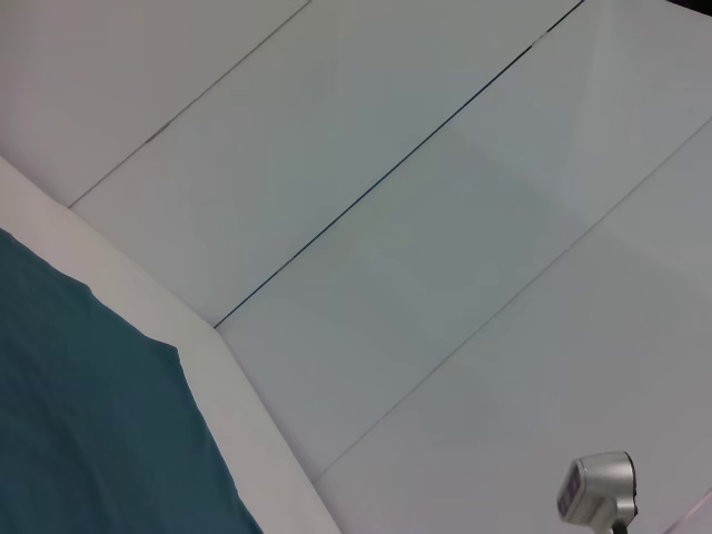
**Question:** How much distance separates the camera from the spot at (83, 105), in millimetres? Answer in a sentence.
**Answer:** The range from the camera to the spot at (83, 105) is 939 millimetres.

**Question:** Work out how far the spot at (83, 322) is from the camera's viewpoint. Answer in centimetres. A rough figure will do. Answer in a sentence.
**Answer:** The camera sees the spot at (83, 322) at a depth of 69 centimetres.

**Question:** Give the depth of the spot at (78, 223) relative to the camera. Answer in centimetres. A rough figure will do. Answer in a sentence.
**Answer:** The depth of the spot at (78, 223) is 98 centimetres.

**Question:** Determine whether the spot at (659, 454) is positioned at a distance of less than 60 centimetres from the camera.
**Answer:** No.

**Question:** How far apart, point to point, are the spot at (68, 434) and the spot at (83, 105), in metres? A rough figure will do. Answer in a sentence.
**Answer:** The spot at (68, 434) and the spot at (83, 105) sit about 0.59 metres from each other.

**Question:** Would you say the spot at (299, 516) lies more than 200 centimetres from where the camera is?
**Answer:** No.

